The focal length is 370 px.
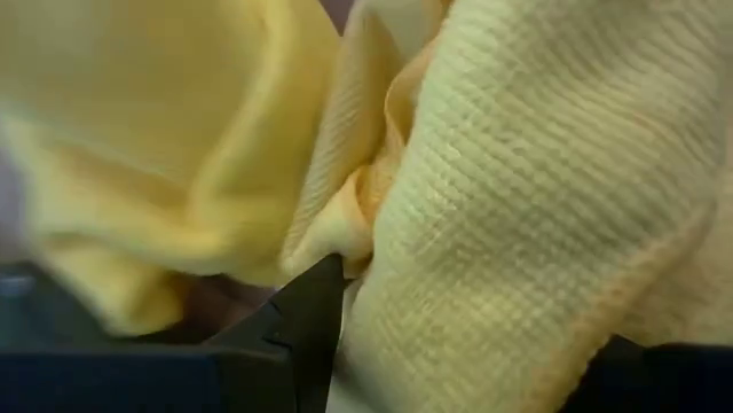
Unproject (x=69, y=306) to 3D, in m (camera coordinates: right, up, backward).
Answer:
(-0.133, -0.043, -0.162)

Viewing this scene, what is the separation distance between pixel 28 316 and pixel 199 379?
0.190 meters

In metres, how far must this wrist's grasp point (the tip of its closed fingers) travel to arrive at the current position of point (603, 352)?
0.060

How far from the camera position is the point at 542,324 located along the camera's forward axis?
0.065 m

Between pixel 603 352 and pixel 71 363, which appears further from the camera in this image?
pixel 603 352

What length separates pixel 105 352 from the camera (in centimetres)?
3.5

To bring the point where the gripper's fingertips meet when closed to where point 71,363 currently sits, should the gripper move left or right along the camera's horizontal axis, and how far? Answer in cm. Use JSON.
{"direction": "left", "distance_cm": 3.8}

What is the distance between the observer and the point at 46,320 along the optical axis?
0.164 m

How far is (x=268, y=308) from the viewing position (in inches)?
2.81

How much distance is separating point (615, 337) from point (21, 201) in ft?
0.718

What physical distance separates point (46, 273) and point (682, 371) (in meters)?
0.214

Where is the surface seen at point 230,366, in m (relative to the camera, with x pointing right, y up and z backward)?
(-0.013, -0.015, -0.036)

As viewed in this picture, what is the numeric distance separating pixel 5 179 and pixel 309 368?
179mm

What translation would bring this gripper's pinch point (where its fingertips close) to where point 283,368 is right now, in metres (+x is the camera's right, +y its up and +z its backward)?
(-0.022, -0.003, 0.058)

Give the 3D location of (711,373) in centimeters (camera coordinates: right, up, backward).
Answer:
(3.4, -1.6, -3.6)

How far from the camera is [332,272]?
9.1 cm

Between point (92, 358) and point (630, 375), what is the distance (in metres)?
0.060

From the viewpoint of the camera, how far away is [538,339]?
0.064 metres

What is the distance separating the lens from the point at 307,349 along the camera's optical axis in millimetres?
65

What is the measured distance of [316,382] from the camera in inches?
2.87

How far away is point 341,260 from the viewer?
101mm

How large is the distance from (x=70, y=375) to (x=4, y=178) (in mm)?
183
